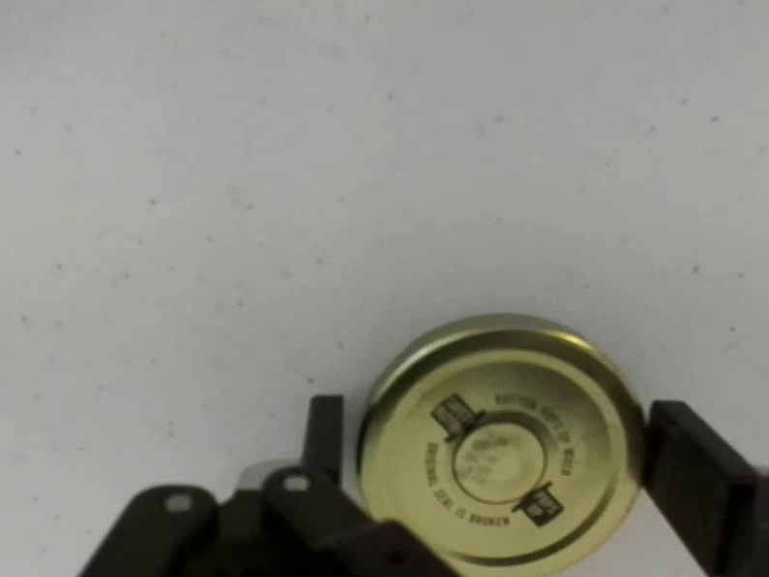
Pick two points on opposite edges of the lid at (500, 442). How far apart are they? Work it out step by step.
Real size ≈ 6.6 cm
Edges: (388, 367), (622, 524)
Size in pixels = √((622 - 388)² + (524 - 367)²) = 282 px
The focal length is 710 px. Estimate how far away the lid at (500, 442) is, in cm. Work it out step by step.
Depth = focal length × real size / size in pixels = 710 × 6.6 / 282 = 16.6 cm
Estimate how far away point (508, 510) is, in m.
0.164
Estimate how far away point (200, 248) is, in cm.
16.1
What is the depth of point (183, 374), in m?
0.167
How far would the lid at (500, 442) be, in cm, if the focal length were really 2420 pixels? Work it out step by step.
Depth = focal length × real size / size in pixels = 2420 × 6.6 / 282 = 56.6 cm
